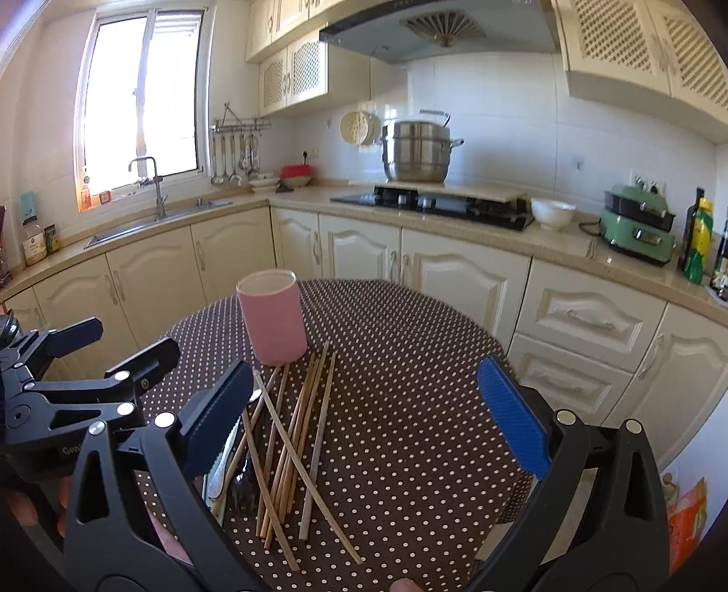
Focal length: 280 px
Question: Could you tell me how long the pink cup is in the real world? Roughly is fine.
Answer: Approximately 13 cm.

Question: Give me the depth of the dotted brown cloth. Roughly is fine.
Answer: Approximately 32 cm.

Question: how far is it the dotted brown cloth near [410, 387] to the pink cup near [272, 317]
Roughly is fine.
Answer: Approximately 19 cm.

